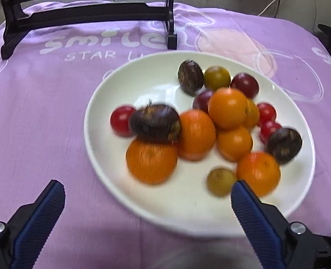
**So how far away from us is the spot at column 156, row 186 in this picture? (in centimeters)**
Roughly 19.6 cm

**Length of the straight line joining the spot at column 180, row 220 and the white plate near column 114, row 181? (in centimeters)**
Roughly 6.3 cm

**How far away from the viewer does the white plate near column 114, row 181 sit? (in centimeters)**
Roughly 17.3 cm

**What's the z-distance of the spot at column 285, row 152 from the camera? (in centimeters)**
Roughly 20.5 cm

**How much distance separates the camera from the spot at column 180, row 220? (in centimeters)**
Roughly 17.2 cm

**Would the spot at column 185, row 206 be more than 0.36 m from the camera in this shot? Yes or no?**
No

